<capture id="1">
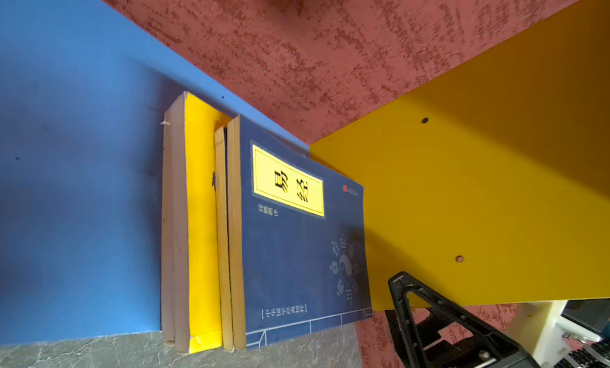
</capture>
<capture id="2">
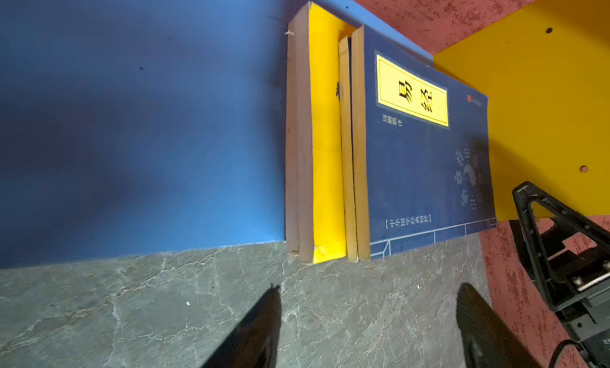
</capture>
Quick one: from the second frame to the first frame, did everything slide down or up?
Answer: down
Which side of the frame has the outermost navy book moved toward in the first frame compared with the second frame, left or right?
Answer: left
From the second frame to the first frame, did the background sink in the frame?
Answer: yes
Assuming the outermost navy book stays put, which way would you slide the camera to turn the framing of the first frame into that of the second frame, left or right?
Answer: left
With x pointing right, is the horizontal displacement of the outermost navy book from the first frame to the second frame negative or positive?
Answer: positive
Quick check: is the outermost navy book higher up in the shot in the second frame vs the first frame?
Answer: yes
